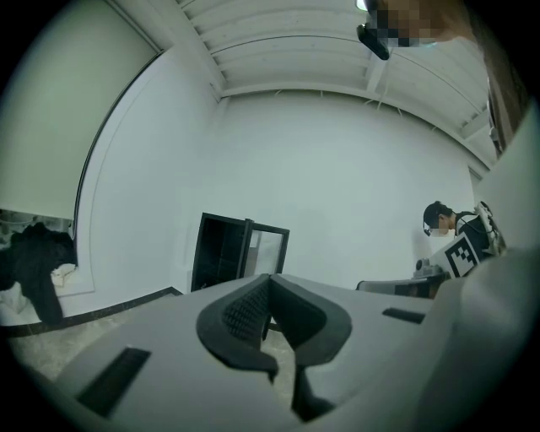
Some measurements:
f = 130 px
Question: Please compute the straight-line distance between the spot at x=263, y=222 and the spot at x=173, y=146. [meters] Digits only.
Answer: 1.17

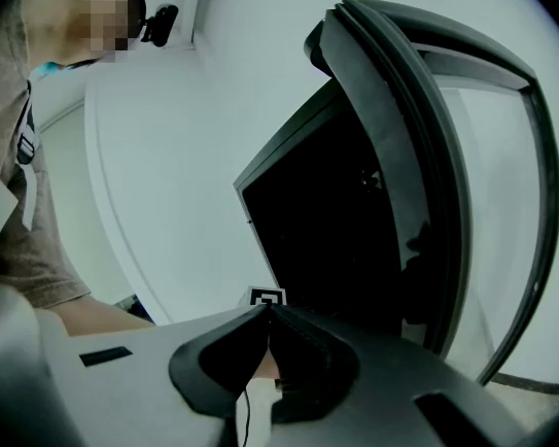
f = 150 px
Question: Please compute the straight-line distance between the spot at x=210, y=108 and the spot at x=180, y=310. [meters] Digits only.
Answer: 1.36

